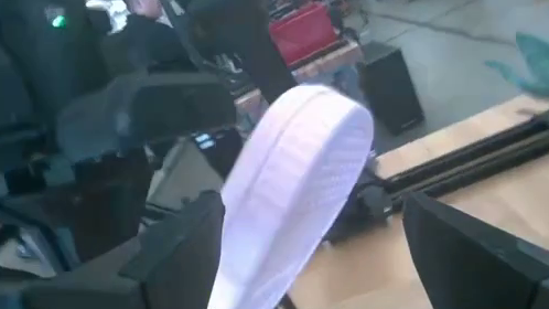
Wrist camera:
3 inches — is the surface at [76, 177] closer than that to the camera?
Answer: No.
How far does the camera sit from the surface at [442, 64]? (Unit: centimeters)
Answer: 315.0
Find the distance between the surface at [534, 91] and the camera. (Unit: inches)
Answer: 13.1
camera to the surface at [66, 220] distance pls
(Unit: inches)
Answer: 6.2
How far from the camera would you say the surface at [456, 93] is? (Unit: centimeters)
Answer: 258.9
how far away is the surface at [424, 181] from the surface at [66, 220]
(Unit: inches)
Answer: 20.6
